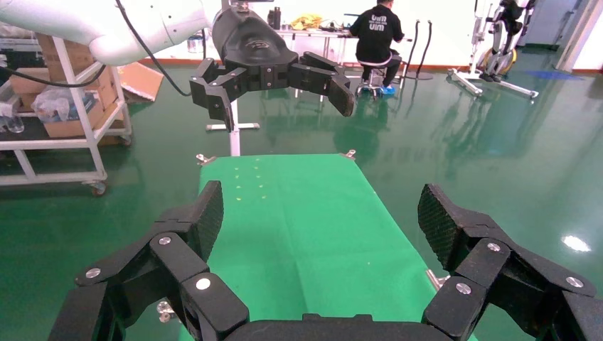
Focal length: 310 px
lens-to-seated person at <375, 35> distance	3.26 meters
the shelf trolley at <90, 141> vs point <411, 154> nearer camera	The shelf trolley at <90, 141>
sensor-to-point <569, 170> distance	2.41 meters
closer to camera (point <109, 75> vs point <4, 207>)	Point <4, 207>
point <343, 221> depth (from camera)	0.91 meters
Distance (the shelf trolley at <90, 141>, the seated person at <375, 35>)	2.81 meters
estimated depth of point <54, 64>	1.60 meters
